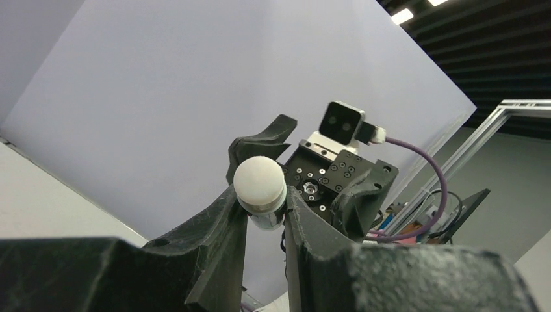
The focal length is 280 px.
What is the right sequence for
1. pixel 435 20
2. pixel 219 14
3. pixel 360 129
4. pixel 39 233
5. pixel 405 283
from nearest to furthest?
pixel 405 283 → pixel 360 129 → pixel 39 233 → pixel 219 14 → pixel 435 20

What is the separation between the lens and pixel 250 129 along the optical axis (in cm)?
80.1

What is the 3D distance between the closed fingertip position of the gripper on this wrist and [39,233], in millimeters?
646

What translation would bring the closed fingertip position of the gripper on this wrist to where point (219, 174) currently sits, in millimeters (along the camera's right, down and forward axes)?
(-153, 27, 666)

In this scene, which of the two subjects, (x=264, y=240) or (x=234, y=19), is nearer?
(x=234, y=19)

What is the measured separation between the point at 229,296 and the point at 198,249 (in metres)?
0.044

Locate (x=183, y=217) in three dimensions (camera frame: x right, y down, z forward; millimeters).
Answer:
(-267, 171, 828)

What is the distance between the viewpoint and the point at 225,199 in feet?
0.382

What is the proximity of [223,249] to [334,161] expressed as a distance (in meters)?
0.221

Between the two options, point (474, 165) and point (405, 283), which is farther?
point (474, 165)

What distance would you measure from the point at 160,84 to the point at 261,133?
59.7cm

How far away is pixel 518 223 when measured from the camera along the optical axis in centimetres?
253.8

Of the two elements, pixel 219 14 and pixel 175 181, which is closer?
pixel 219 14

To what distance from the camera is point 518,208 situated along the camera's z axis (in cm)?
262.6

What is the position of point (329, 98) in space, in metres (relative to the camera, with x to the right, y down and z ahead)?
(0.158, -0.175, 0.807)

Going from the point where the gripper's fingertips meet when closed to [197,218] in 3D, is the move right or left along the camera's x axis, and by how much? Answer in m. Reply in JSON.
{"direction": "left", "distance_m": 0.021}

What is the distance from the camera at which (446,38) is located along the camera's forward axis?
2.804 m

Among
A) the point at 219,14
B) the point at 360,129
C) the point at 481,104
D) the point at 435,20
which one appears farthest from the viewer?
the point at 481,104

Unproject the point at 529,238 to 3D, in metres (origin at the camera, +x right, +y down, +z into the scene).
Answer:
(2.201, 0.677, 2.390)

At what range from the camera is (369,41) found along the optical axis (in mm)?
788

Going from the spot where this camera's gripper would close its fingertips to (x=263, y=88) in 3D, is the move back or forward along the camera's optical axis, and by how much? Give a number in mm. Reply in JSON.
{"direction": "forward", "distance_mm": 636}

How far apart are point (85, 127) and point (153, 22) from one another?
33.8cm

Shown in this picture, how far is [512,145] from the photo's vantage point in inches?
121.99

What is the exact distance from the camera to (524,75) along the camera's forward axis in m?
2.499

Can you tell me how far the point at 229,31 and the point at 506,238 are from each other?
303.6 cm

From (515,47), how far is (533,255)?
172.5cm

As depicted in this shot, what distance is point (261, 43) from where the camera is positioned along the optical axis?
76.3 centimetres
